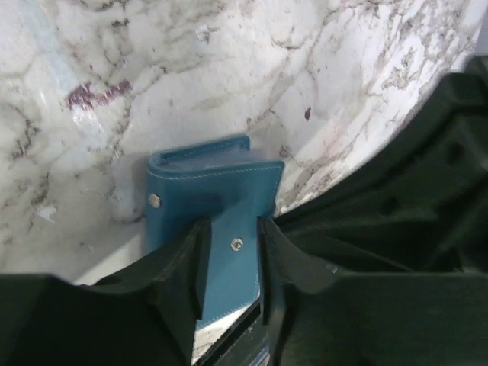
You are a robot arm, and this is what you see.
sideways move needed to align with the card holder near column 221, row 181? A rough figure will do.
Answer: 6 mm left
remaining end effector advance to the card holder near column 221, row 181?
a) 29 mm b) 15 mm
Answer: b)
